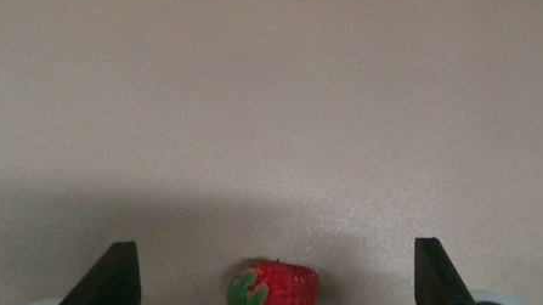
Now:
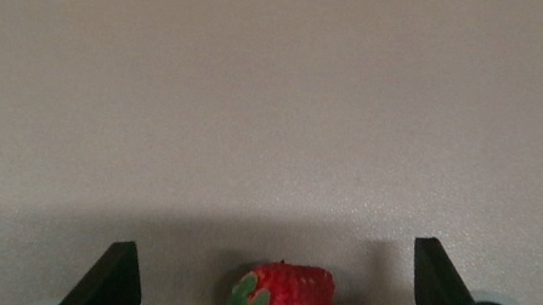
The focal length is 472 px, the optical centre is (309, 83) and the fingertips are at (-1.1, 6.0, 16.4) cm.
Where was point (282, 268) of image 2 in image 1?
[278, 267]
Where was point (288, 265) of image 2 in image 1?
[283, 264]
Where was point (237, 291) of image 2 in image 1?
[238, 283]
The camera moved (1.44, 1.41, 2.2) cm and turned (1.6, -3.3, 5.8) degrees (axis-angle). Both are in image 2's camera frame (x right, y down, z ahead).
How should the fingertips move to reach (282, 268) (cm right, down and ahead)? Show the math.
In image 1: (278, 267)
Lens distortion: small
With the camera's turn undone = (278, 267) rotated by (-1.6, 3.3, -5.8) degrees = (325, 283)
Shift in x = 325 - 282 = 43 px
Pixels from centre = 325 - 309 = 16 px
Depth = (focal length · move right - pixels from centre · move ahead) / shift = (472 · 1.44 - 16 · 2.2) / 43 = (679.68 - 35.2) / 43 = 644.48 / 43 = 15.0 cm
Right of the camera = (x - centre x) · depth / focal length = (282 - 309) · 15.0 / 472 = -0.9 cm
Down from the camera = (y - centre y) · depth / focal length = (268 - 83) · 15.0 / 472 = 5.9 cm
Offset = (right, down, depth) - fingertips = (-0.9, 5.9, 15.0) - (-1.1, 6.0, 16.4) = (0.2, -0.1, -1.4) cm
Between the fingers? yes
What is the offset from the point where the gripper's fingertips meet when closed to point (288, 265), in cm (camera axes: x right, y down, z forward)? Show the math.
In image 1: (283, 264)
Lens distortion: small
With the camera's turn undone = (283, 264) rotated by (-1.6, 3.3, -5.8) degrees = (329, 280)
Shift in x = 329 - 288 = 41 px
Pixels from centre = 329 - 309 = 20 px
Depth = (focal length · move right - pixels from centre · move ahead) / shift = (472 · 1.44 - 20 · 2.2) / 41 = (679.68 - 44) / 41 = 635.68 / 41 = 15.5 cm
Right of the camera = (x - centre x) · depth / focal length = (288 - 309) · 15.5 / 472 = -0.7 cm
Down from the camera = (y - centre y) · depth / focal length = (265 - 83) · 15.5 / 472 = 6.0 cm
Offset = (right, down, depth) - fingertips = (-0.7, 6.0, 15.5) - (-1.1, 6.0, 16.4) = (0.4, 0.0, -0.9) cm
Between the fingers? yes
